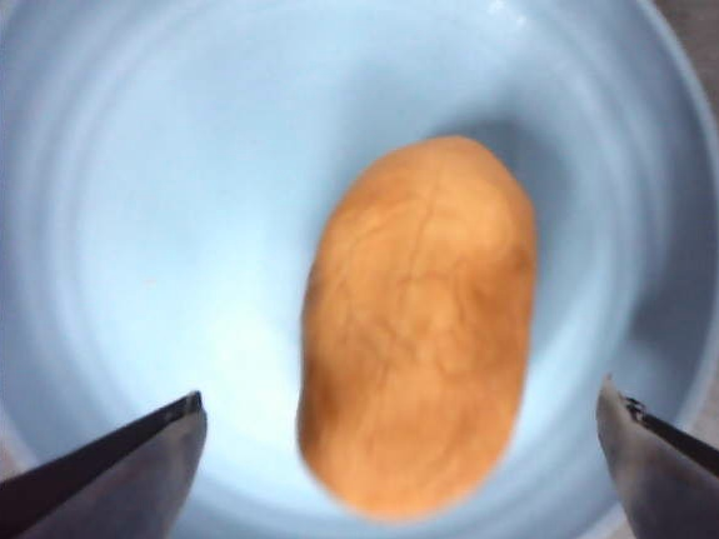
<question>How far is the pale blue plate at [146, 188] in front of your fingers, counting only the direction they point? A rough figure will do.</question>
<answer>Roughly 59 millimetres ahead of the tips.</answer>
<question>What is the potato at [422, 325]'s position relative to the fingertips, in the tool frame? A rough figure will do.</question>
<answer>2 millimetres right, 28 millimetres up and 4 millimetres back in the hand's frame.</answer>
<question>Along the hand's up/down axis, how far is the pale blue plate at [146, 188] from the gripper's pointing line? A rough figure will do.</question>
<answer>It's 43 millimetres up.</answer>
<question>Which side would I find the pale blue plate at [146, 188] on relative to my fingers, left or right?</question>
<answer>Should be left.</answer>
